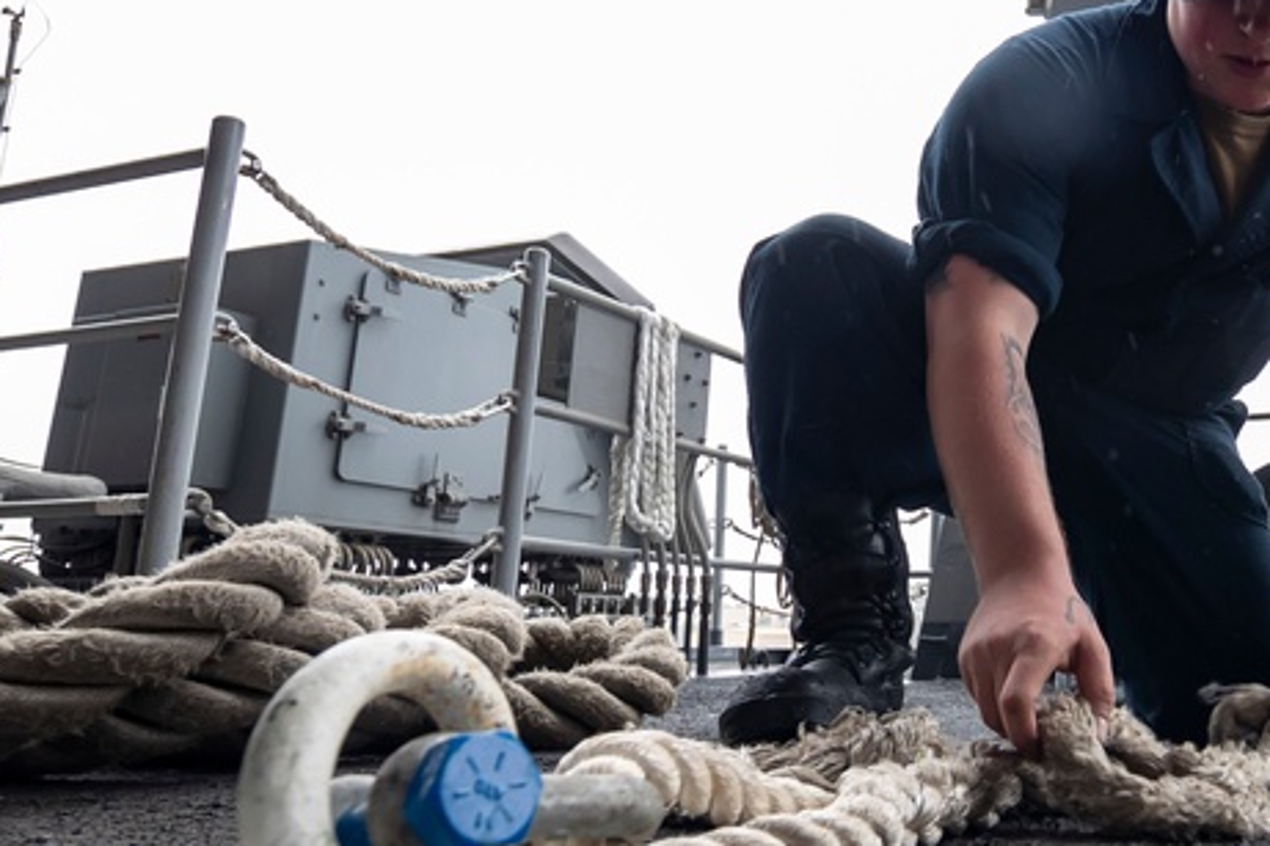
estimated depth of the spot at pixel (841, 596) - 1.49 m
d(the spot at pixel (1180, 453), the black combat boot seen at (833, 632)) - 0.45 m
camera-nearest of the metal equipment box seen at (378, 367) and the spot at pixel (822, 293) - The spot at pixel (822, 293)
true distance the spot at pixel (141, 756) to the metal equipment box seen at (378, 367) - 2.53 m
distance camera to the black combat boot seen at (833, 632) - 1.49 m
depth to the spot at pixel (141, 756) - 1.15 m
